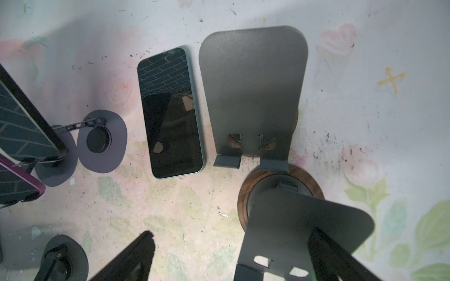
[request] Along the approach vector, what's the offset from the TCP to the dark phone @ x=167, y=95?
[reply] Around 146 mm
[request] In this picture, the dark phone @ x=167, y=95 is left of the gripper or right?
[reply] Left
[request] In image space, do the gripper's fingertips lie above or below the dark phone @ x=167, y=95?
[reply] Below
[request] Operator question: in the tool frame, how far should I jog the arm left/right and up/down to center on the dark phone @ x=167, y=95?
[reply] 75 mm to the left; 52 mm up
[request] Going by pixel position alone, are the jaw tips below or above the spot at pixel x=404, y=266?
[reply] Above
